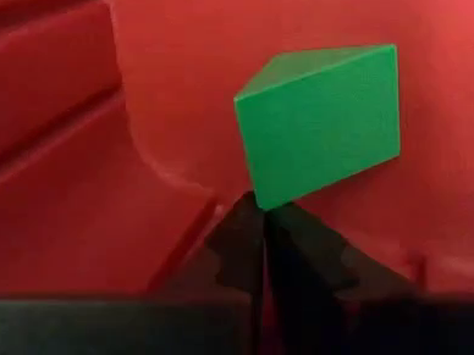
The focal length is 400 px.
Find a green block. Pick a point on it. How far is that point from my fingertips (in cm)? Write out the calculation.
Where the fingertips would meet: at (263, 208), depth ≈ 11.0 cm
Green block: at (317, 103), depth ≈ 8.9 cm
Forward = object depth - fingertip depth = 8.9 - 11.0 = -2.1 cm
Right of the fingertips ≈ 1.0 cm
Down from the fingertips ≈ -2.7 cm
Straight-line distance = √(forward² + right² + down²) = √((-2.1)² + 1.0² + (-2.7)²) = 3.6 cm
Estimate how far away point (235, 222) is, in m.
0.084
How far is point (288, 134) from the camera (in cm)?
9.0
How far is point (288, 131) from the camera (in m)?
0.090
